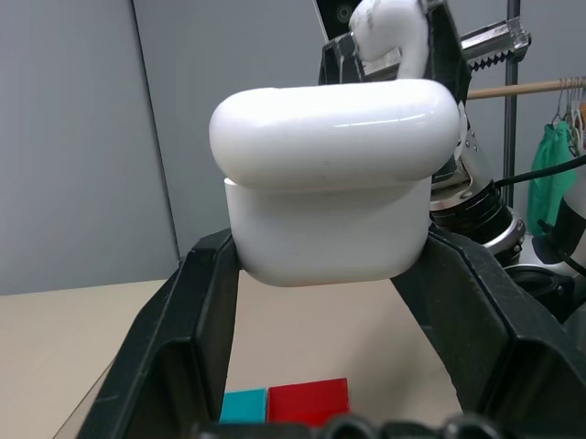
1. Range to the white case at (332, 187)?
Around 7.5 cm.
2. Range to point (307, 221)?
Around 8.4 cm.
3. Range to point (260, 142)?
Around 6.7 cm.
4. Range to point (315, 225)?
Around 8.4 cm.
5. Range to point (408, 208)?
Around 8.2 cm.
